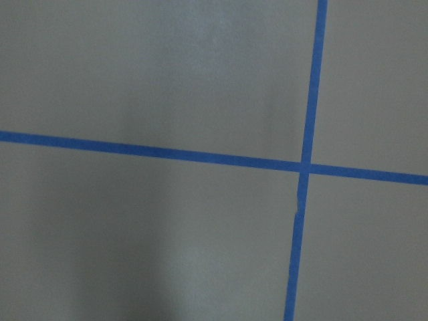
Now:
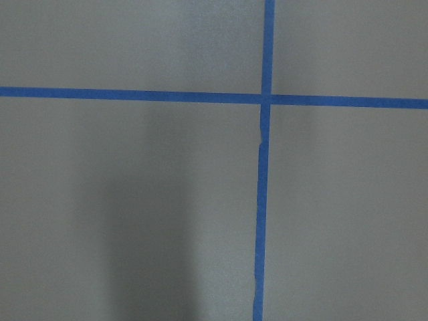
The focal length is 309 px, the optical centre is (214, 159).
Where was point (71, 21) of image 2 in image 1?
[110, 72]
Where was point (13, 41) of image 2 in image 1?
[44, 87]
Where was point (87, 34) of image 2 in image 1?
[127, 87]
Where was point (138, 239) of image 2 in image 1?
[164, 306]
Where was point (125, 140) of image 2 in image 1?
[158, 200]
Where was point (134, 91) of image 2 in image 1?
[172, 151]
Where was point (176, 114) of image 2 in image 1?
[213, 177]
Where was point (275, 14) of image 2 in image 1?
[319, 84]
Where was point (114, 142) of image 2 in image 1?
[147, 202]
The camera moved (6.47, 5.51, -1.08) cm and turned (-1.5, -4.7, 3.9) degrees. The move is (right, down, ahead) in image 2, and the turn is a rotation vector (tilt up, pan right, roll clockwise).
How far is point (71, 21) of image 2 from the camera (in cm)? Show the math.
In image 1: (110, 72)
Lens distortion: small
With the camera's turn undone = (110, 72) rotated by (1.5, 4.7, -3.9) degrees = (131, 72)
Disparity in x = 131 - 71 = 60 px
Pixels from centre = 131 - 214 = -83 px
Depth = (focal length * move right - pixels from centre * move ahead) / disparity = (309 * 6.47 - (-83) * (-1.08)) / 60 = (1999.23 - 89.64) / 60 = 1909.59 / 60 = 31.8 cm
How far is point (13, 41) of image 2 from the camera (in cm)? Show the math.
In image 1: (44, 87)
Lens distortion: small
With the camera's turn undone = (44, 87) rotated by (1.5, 4.7, -3.9) degrees = (70, 92)
Disparity in x = 70 - 13 = 57 px
Pixels from centre = 70 - 214 = -144 px
Depth = (focal length * move right - pixels from centre * move ahead) / disparity = (309 * 6.47 - (-144) * (-1.08)) / 57 = (1999.23 - 155.52) / 57 = 1843.71 / 57 = 32.3 cm
